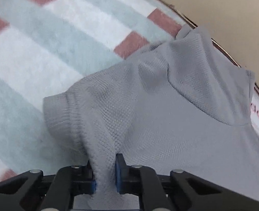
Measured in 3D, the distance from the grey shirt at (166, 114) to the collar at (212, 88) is 10.4 centimeters.
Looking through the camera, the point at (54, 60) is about 21.6 centimeters away.
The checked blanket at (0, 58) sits 18.5 centimeters from the camera.
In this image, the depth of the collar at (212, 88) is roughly 27.9 centimeters.
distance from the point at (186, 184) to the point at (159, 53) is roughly 22.0 centimeters
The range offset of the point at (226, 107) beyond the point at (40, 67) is 8.5 centimeters.
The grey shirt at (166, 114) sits 23.4 centimeters from the camera.
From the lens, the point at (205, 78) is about 27.9 centimeters away.
